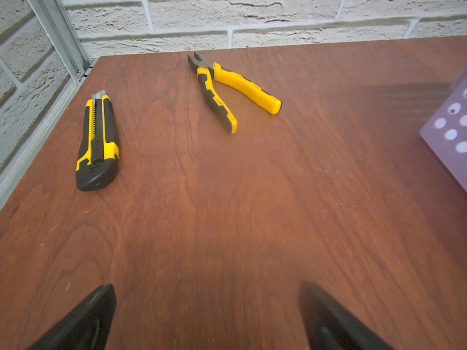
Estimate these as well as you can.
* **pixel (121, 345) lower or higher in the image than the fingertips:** lower
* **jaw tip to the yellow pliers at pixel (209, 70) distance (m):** 0.272
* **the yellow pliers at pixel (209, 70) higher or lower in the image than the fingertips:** higher
